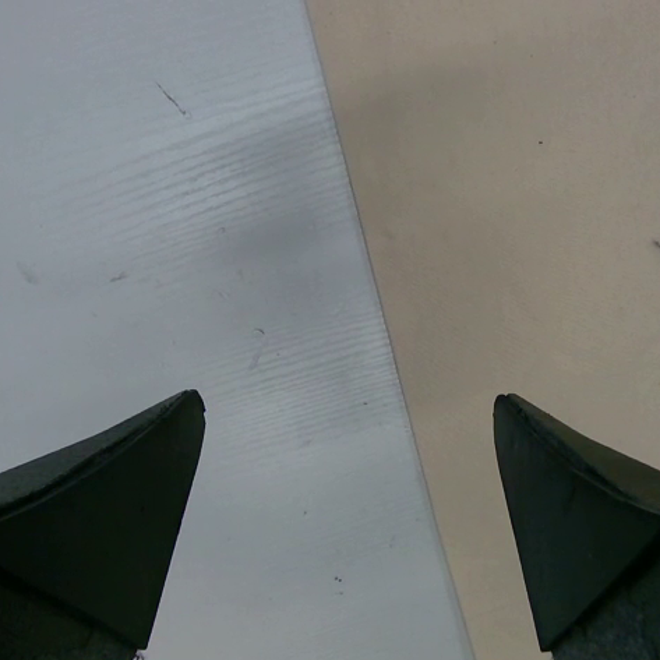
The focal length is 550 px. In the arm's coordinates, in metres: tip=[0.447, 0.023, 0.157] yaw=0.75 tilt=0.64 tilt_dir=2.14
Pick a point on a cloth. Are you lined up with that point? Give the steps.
Cloth: pixel (595, 210)
Where the gripper would land, going straight down: (326, 306)
Offset right in the picture: about 0.142 m
Offset up in the picture: about 0.048 m
Picture right, in the arm's axes = (cos(yaw), sin(yaw)) = (cos(0.75), sin(0.75)) = (0.732, 0.682)
Picture up, in the arm's axes = (-sin(yaw), cos(yaw)) = (-0.682, 0.732)
Move = offset right * picture right + offset up * picture up = 0.142 * (0.732, 0.682) + 0.048 * (-0.682, 0.732) = (0.071, 0.132) m
Target = tip + move = (0.447, 0.023) + (0.071, 0.132) = (0.518, 0.155) m
Length of the move = sqrt(0.071^2 + 0.132^2) = 0.150 m
Lined up (within 0.02 m)? 0.150 >= 0.02, so no
